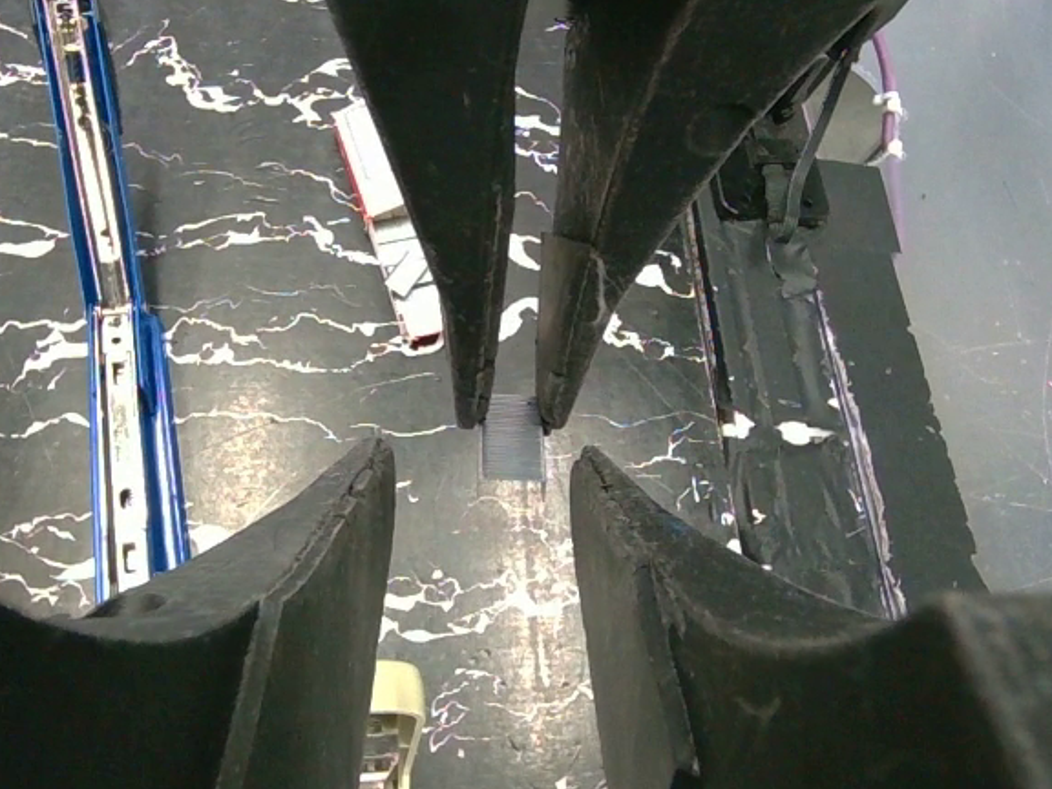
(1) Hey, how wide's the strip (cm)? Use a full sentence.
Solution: Measured across, the strip comes to 1.3 cm.
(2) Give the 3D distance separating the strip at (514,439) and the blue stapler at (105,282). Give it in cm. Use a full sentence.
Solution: The 3D distance between the strip and the blue stapler comes to 25.5 cm.
